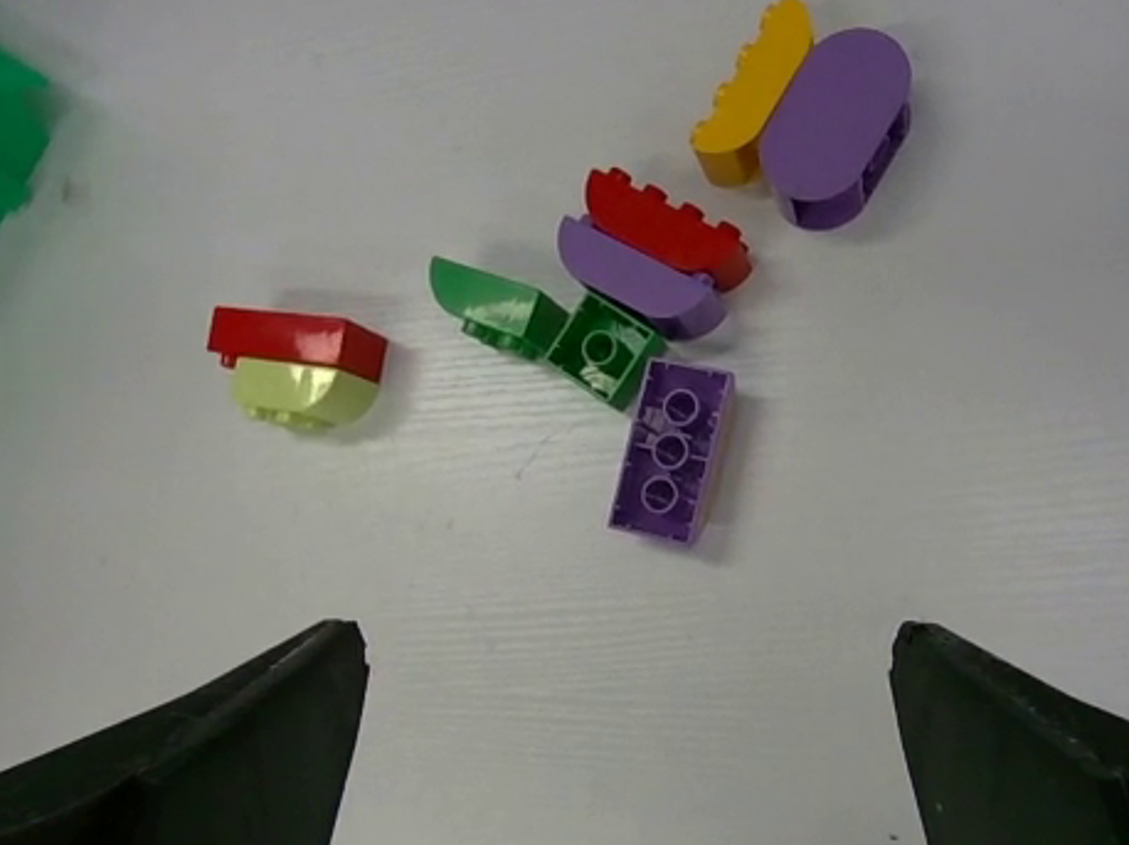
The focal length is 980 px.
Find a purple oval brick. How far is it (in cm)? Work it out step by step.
Position in the image: (836, 129)
Edge pixels: (786, 216), (889, 37)
Span in pixels = √((889 - 786)² + (216 - 37)²) = 207 px
Real span ≈ 6.7 cm
Depth = focal length · real span / span in pixels = 980 · 6.7 / 207 = 31.7 cm
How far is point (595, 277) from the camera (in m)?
0.35
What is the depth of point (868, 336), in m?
0.35
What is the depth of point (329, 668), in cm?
13.4
